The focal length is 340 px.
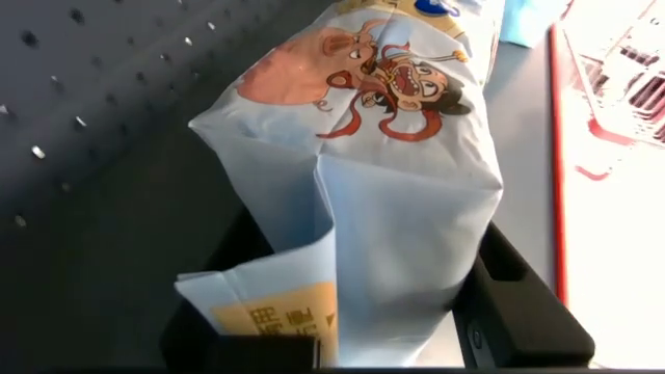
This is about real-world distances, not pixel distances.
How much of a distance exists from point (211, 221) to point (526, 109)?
0.970 ft

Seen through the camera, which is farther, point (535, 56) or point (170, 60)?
point (535, 56)

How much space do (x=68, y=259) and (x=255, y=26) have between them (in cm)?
25.8

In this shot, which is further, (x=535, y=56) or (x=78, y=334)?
(x=535, y=56)

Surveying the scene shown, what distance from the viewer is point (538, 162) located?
10.75 inches

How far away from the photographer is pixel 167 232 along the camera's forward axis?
0.20 meters

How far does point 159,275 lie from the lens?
18.9cm

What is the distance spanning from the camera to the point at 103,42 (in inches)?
7.56

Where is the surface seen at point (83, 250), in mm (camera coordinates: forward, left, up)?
(190, 139, -33)

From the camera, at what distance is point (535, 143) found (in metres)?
0.29

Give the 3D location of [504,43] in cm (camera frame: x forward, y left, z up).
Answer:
(39.2, -20.6, 17.5)

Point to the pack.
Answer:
(384,135)

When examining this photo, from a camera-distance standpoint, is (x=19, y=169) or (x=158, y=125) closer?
(x=19, y=169)

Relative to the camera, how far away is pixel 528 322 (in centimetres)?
6.8

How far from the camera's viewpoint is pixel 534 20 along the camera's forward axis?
37.6 cm

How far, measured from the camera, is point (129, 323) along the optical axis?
6.83 inches

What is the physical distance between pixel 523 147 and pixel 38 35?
0.33 meters

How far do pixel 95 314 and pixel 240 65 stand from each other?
22.7 centimetres
